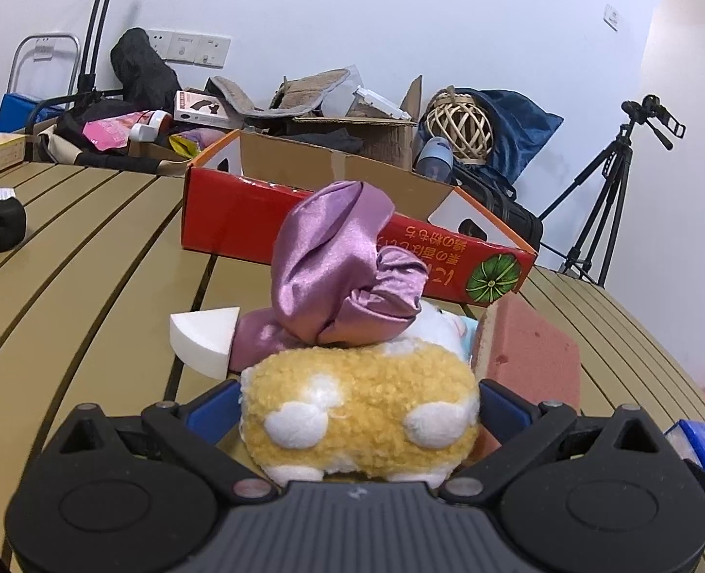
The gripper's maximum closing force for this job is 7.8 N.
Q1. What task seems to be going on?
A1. Gripping a soft toy

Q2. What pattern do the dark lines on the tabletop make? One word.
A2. Stripes

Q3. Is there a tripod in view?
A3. Yes, a black tripod stands on the right.

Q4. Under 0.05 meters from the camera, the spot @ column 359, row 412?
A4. no

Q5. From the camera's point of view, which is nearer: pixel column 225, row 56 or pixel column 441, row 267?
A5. pixel column 441, row 267

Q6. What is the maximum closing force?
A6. The maximum closing force is 7.8 N.

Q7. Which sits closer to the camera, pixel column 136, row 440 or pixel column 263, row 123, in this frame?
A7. pixel column 136, row 440

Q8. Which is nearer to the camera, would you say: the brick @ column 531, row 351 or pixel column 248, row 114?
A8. brick @ column 531, row 351

